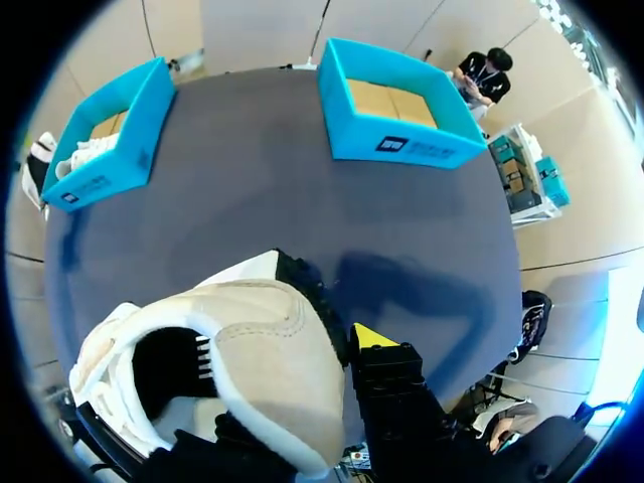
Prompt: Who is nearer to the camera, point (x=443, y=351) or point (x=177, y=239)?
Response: point (x=177, y=239)

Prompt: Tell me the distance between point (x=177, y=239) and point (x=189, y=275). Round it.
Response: 7 cm

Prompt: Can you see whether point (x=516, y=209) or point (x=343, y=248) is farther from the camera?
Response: point (x=516, y=209)

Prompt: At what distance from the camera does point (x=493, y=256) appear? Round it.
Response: 52 cm

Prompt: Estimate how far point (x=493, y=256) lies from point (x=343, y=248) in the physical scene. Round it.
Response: 49 cm

